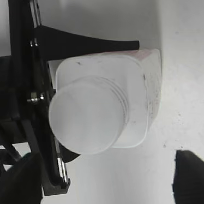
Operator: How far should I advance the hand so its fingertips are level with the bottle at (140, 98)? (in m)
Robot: That'd be 0.051 meters.
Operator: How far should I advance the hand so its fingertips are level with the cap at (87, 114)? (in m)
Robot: That'd be 0.031 meters.
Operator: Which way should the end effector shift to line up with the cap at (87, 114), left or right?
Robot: I'd say left.
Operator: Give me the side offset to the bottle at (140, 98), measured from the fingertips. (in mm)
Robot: Close to 20 millimeters to the right.
